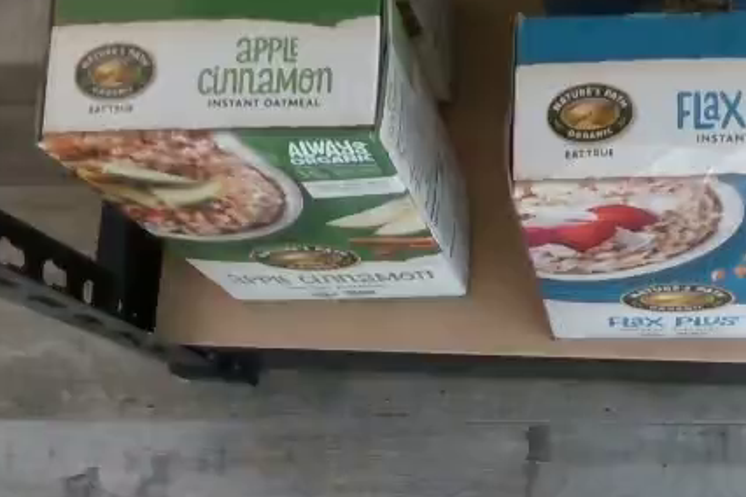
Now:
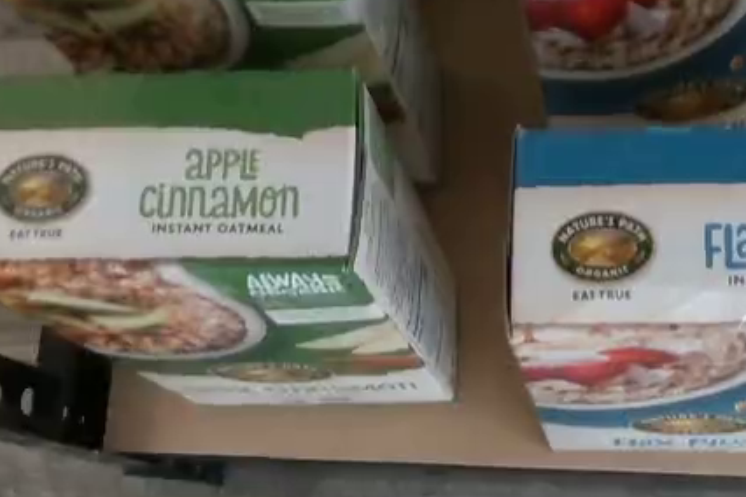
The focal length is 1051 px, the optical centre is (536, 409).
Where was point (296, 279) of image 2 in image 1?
[330, 146]
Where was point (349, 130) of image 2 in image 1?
[374, 18]
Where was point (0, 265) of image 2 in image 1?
[81, 135]
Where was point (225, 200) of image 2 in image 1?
[270, 79]
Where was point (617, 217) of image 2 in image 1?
[602, 88]
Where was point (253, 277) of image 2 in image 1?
[293, 145]
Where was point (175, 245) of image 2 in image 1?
[229, 117]
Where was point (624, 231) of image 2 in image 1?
[608, 100]
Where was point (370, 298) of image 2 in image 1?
[393, 169]
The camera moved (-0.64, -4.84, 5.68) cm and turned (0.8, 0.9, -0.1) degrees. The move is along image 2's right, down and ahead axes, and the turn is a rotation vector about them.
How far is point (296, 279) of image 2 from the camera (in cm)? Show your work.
Match in image 1: (330, 146)
Lens distortion: small
With the camera's turn undone = (330, 146) rotated by (-0.8, -0.9, 0.1) degrees = (314, 160)
Disparity in y = 160 - 279 = -119 px
Pixels from centre = 160 - 409 = -249 px
Depth = (focal length × move down - pixels from centre × move ahead) / disparity = (1051 × (-4.84) - (-249) × 5.68) / (-119) = (-5086.84 - (-1414.32)) / (-119) = -3672.52 / (-119) = 30.9 cm
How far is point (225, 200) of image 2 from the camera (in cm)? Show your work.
Match in image 1: (270, 79)
Lens distortion: small
With the camera's turn undone = (270, 79) rotated by (-0.8, -0.9, 0.1) degrees = (254, 93)
Disparity in y = 93 - 200 = -107 px
Pixels from centre = 93 - 409 = -316 px
Depth = (focal length × move down - pixels from centre × move ahead) / disparity = (1051 × (-4.84) - (-316) × 5.68) / (-107) = (-5086.84 - (-1794.88)) / (-107) = -3291.96 / (-107) = 30.8 cm
